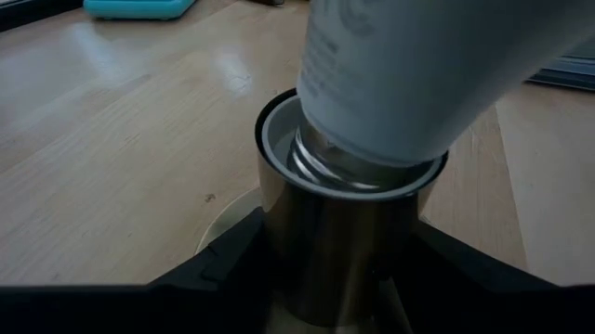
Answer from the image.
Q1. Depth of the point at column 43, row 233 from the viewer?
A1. 135mm

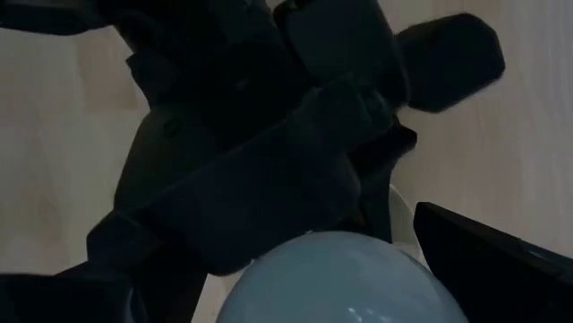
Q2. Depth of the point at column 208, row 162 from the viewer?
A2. 63mm

